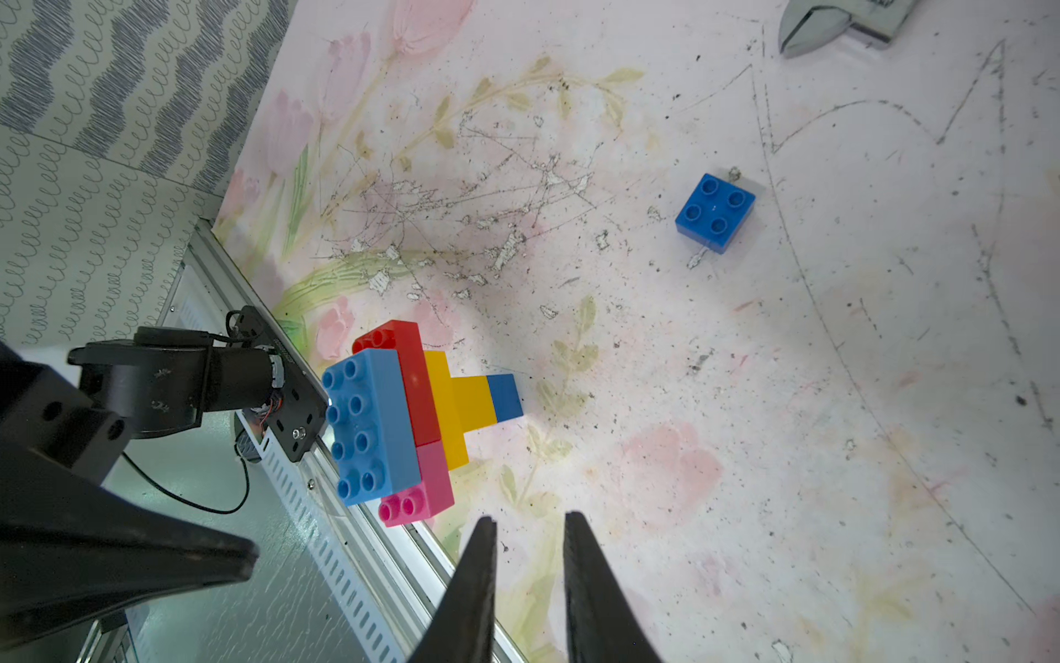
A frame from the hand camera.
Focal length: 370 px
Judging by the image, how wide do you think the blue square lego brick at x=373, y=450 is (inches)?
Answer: around 1.4 in
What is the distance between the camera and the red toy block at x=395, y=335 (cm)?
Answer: around 20.6 cm
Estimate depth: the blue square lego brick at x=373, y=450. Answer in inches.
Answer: around 6.7 in
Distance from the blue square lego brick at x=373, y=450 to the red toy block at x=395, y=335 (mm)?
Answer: around 59 mm
